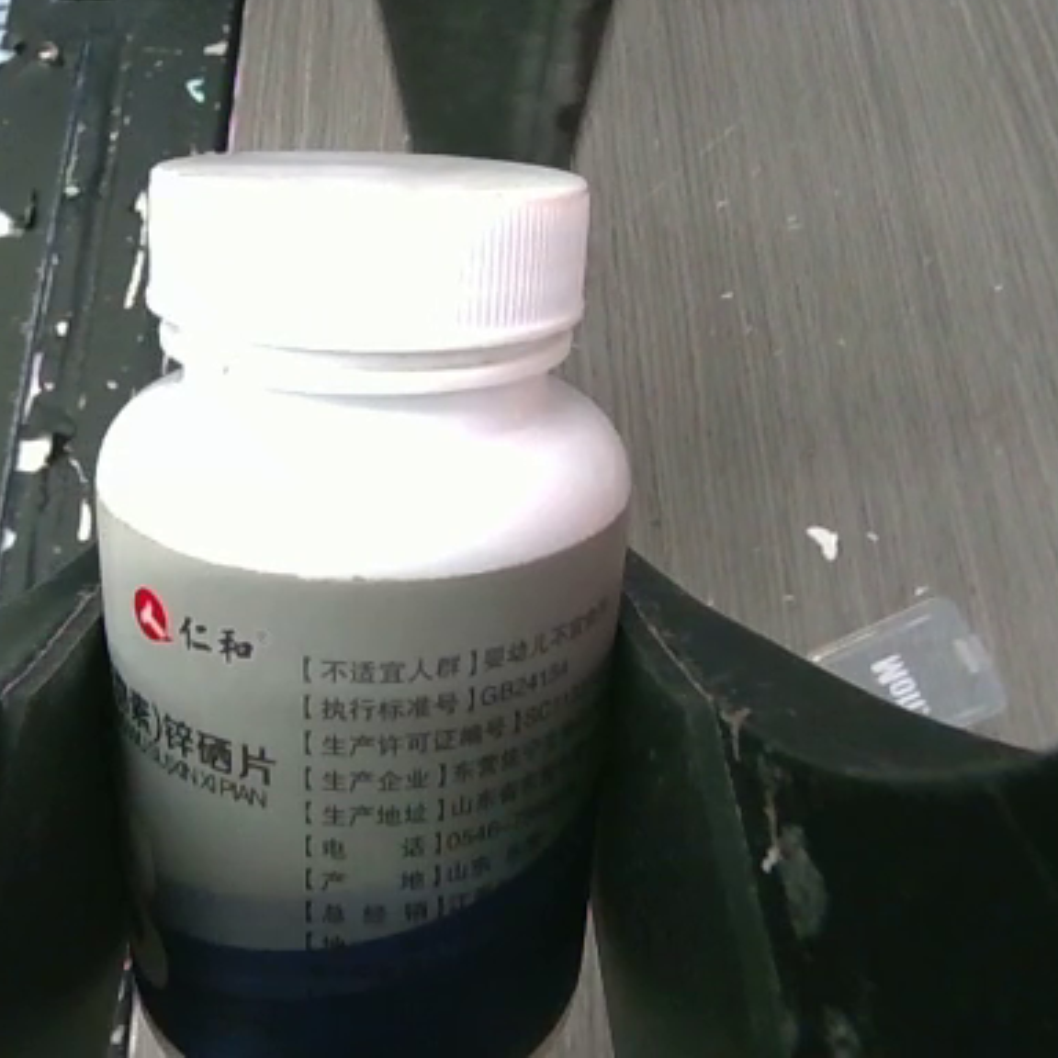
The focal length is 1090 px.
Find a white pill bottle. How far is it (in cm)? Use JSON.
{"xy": [367, 505], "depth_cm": 8.5}
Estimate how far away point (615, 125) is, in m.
0.375
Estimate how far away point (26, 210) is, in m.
0.411
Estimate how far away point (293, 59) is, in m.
0.420
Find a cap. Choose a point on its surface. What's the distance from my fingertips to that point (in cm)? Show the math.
Where the fingertips would meet: pixel (363, 539), depth ≈ 14.9 cm
Cap: pixel (293, 252), depth ≈ 8.5 cm
Forward = object depth − fingertip depth = 8.5 − 14.9 = -6.4 cm
Right of the fingertips ≈ -0.5 cm
Down from the fingertips ≈ -3.0 cm
Distance = √(forward² + right² + down²) = √((-6.4)² + (-0.5)² + (-3.0)²) = 7.1 cm
